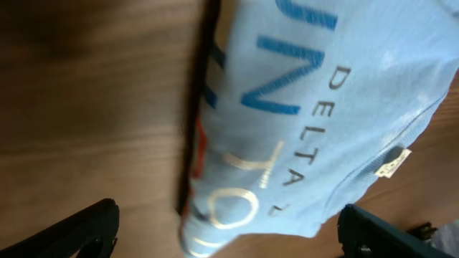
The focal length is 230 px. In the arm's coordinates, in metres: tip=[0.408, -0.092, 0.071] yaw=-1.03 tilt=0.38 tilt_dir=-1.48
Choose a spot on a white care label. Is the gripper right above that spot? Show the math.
White care label: at (389, 168)
Where the gripper would land: (201, 145)
Gap right in the image ≈ 0.133 m
Gap up in the image ≈ -0.037 m
Image right, in the arm's axes = (cos(yaw), sin(yaw)) = (cos(-1.03), sin(-1.03)) = (0.515, -0.857)
Image up, in the arm's axes = (-sin(yaw), cos(yaw)) = (0.857, 0.515)
Move = gap right × image right + gap up × image up = 0.133 × (0.515, -0.857) + (-0.037) × (0.857, 0.515) = (0.037, -0.133) m
New position = tip + move = (0.408, -0.092) + (0.037, -0.133) = (0.445, -0.225) m
Distance to move = √(0.037² + (-0.133)²) = 0.138 m
Lined up (within 0.02 m)? 0.138 ≥ 0.02, so no
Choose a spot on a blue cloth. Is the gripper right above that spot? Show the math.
Blue cloth: at (332, 70)
Where the gripper would land: (201, 145)
Gap right in the image ≈ 0.062 m
Gap up in the image ≈ 0.042 m
Image right, in the arm's axes = (cos(yaw), sin(yaw)) = (cos(-1.03), sin(-1.03)) = (0.515, -0.857)
Image up, in the arm's axes = (-sin(yaw), cos(yaw)) = (0.857, 0.515)
Move = gap right × image right + gap up × image up = 0.062 × (0.515, -0.857) + 0.042 × (0.857, 0.515) = (0.068, -0.032) m
New position = tip + move = (0.408, -0.092) + (0.068, -0.032) = (0.476, -0.124) m
Distance to move = √(0.068² + (-0.032)²) = 0.075 m
Lined up (within 0.02 m)? 0.075 ≥ 0.02, so no
